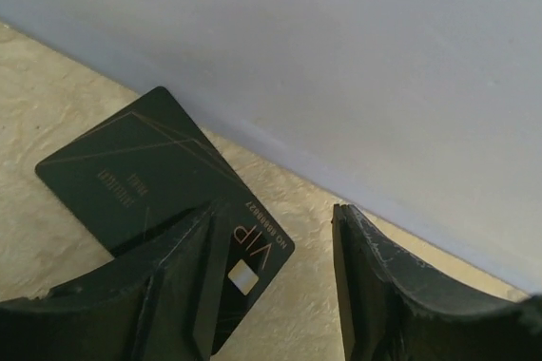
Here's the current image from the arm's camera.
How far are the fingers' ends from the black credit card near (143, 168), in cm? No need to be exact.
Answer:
5
